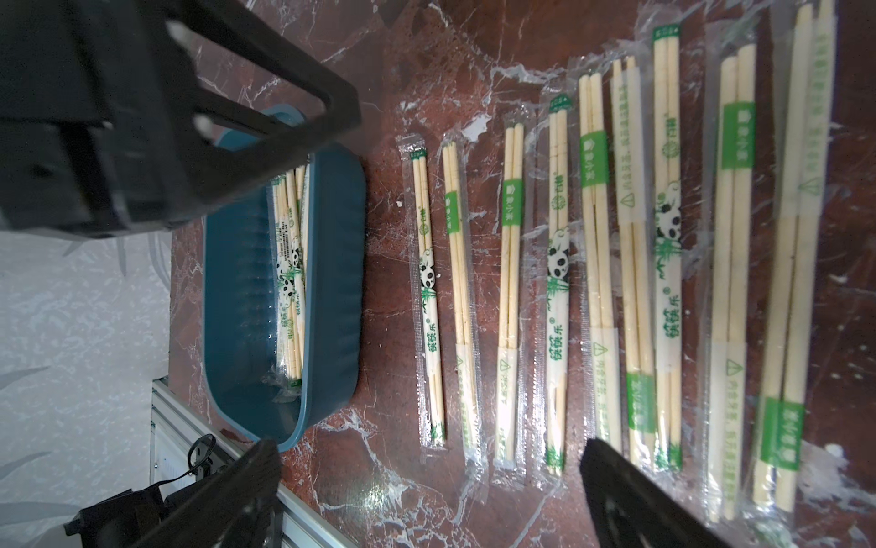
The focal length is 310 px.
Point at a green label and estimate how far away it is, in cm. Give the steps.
Position in the image: (594, 145)
Edges: (594, 132), (594, 184)
Size in pixels = 184 − 132 = 52 px
Physical size ≈ 2.6 cm
Distance = focal length × physical size ÷ size in pixels = 310 × 2.6 ÷ 52 = 15.5 cm
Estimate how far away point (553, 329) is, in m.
0.18
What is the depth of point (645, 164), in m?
0.15
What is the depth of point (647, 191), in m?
0.15
